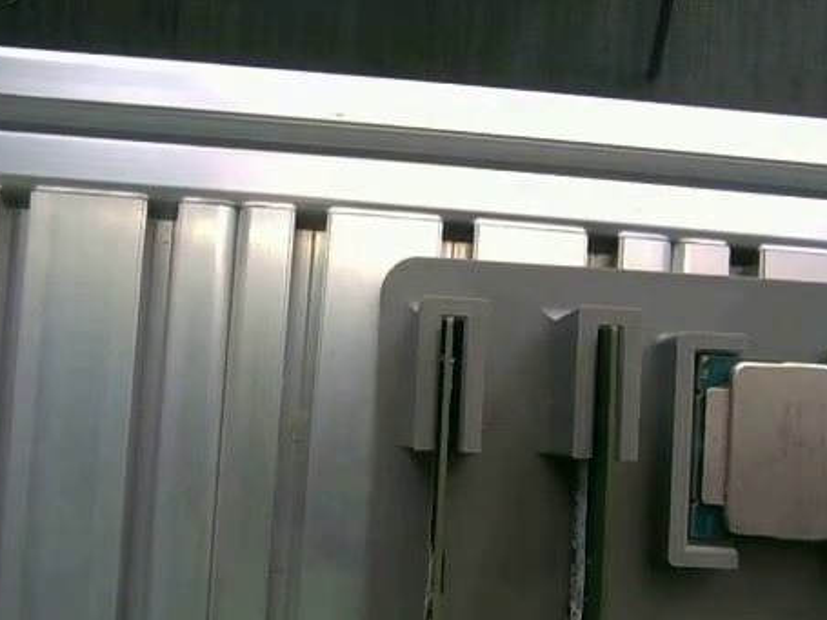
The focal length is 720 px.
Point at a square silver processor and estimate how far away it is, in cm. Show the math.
Location: (804, 444)
Edges: (801, 539), (807, 364)
Size in the image = sqrt((807 - 801)**2 + (539 - 364)**2) = 175 px
Real size ~ 4.3 cm
Depth = focal length * real size / size in the image = 720 * 4.3 / 175 = 17.7 cm
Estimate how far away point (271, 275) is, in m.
0.191
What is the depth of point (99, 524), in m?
0.187
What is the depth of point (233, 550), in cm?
18.8
